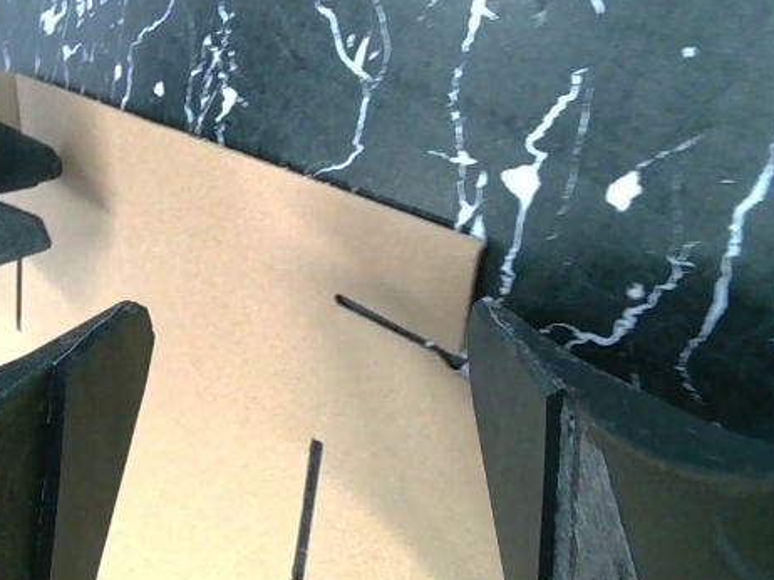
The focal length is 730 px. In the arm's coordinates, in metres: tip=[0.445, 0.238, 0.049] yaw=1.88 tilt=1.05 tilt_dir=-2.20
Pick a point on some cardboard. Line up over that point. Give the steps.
Cardboard: pixel (195, 230)
Spot straight below the gripper: (400, 299)
Error right in the image ~ -0.081 m
Error up in the image ~ 0.011 m
Image right, in the arm's axes = (cos(yaw), sin(yaw)) = (cos(1.88), sin(1.88)) = (-0.304, 0.953)
Image up, in the arm's axes = (-sin(yaw), cos(yaw)) = (-0.953, -0.304)
Move = error right * image right + error up * image up = -0.081 * (-0.304, 0.953) + 0.011 * (-0.953, -0.304) = (0.014, -0.081) m
Goal = tip + move = (0.445, 0.238) + (0.014, -0.081) = (0.459, 0.157) m
Distance to move = sqrt(0.014**2 + (-0.081)**2) = 0.082 m
Lined up already (within 0.02 m)? 0.082 >= 0.02, so no
